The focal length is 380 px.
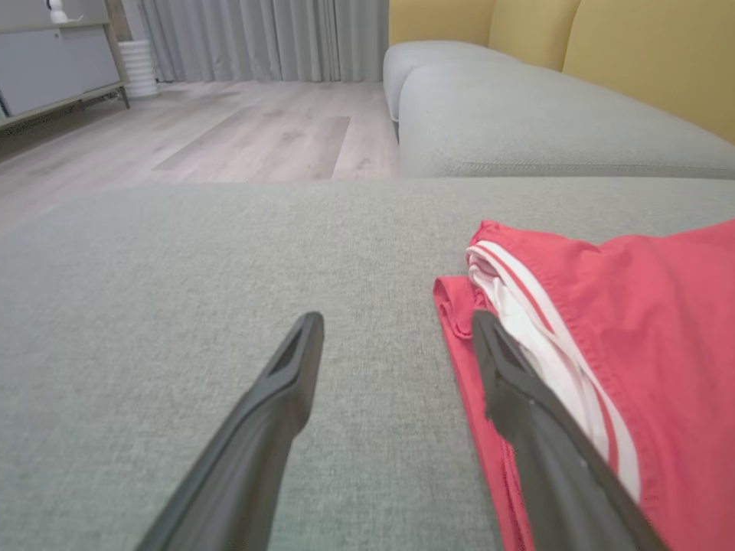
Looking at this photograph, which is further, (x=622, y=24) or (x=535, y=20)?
(x=535, y=20)

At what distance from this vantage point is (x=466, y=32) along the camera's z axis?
92.26 inches

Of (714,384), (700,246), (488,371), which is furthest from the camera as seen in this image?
(700,246)

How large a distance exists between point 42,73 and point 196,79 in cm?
168.1

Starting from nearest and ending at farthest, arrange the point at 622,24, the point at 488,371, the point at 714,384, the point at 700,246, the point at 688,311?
the point at 488,371 → the point at 714,384 → the point at 688,311 → the point at 700,246 → the point at 622,24

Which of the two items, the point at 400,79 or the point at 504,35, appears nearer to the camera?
the point at 400,79

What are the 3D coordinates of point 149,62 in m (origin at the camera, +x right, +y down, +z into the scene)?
(-1.534, -1.507, 2.753)

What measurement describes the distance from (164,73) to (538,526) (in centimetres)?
415.7

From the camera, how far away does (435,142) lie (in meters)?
0.628

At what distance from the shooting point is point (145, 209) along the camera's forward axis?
339 millimetres

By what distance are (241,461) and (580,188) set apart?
0.365 m

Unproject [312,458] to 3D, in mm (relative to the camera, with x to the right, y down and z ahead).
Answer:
(-21, 69, 139)

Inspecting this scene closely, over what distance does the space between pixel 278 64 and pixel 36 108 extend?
6.367 ft

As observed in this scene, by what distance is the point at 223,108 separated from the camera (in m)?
2.483

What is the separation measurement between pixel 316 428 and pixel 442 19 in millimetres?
2794

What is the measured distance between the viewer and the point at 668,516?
0.097 metres

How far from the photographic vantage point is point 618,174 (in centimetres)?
53.6

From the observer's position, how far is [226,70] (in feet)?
10.980

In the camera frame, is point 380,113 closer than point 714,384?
No

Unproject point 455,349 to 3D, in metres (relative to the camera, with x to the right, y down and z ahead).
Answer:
(0.040, 0.034, 0.166)

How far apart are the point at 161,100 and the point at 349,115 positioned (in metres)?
1.460

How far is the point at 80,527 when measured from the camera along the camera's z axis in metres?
0.126

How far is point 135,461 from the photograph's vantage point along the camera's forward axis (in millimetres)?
143
